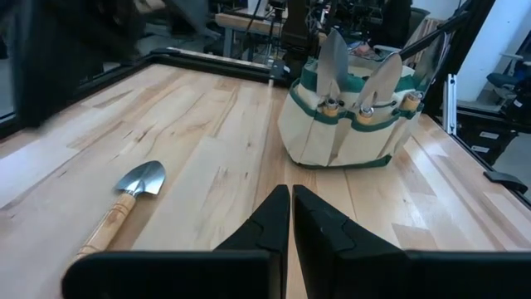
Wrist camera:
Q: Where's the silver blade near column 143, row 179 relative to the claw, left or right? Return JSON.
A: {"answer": "left"}
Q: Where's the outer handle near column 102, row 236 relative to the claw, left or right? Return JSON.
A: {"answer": "left"}
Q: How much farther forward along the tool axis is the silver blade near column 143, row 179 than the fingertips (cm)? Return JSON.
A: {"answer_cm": 19.3}
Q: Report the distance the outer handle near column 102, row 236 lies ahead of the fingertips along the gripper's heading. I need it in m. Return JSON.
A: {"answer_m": 0.107}
